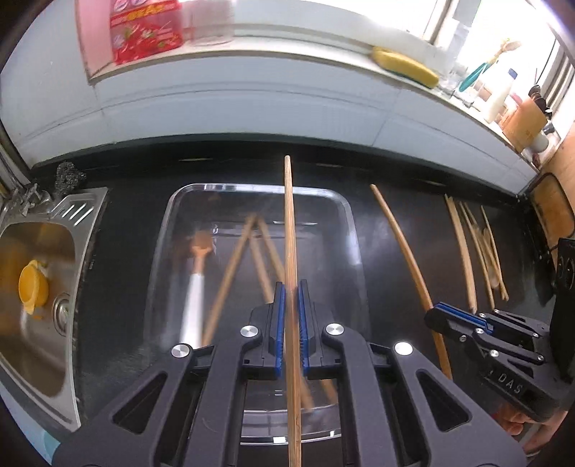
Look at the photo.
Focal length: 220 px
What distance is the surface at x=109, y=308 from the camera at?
~0.193 metres
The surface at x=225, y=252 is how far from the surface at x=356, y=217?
~0.187 metres
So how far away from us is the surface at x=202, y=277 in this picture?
~0.229 metres
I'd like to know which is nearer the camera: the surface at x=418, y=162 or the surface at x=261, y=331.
the surface at x=261, y=331
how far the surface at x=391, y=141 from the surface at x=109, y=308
~0.481 metres
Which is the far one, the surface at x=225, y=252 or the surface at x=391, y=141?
the surface at x=391, y=141
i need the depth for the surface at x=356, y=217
~0.308 metres
